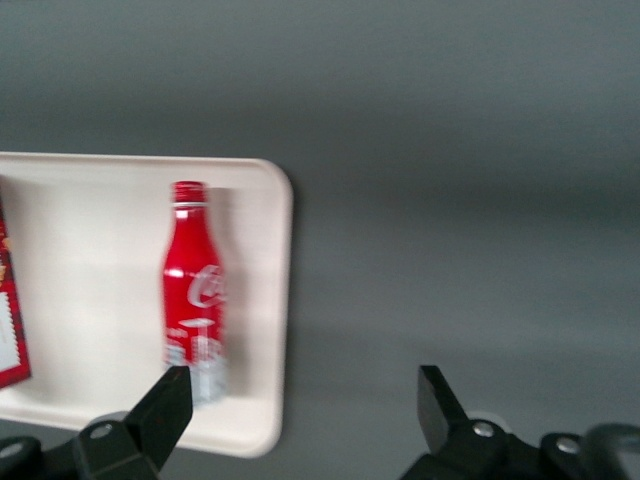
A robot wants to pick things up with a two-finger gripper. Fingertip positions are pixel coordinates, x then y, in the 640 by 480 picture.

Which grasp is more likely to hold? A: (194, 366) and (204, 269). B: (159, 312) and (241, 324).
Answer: B

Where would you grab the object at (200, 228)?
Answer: [[153, 284], [249, 295]]

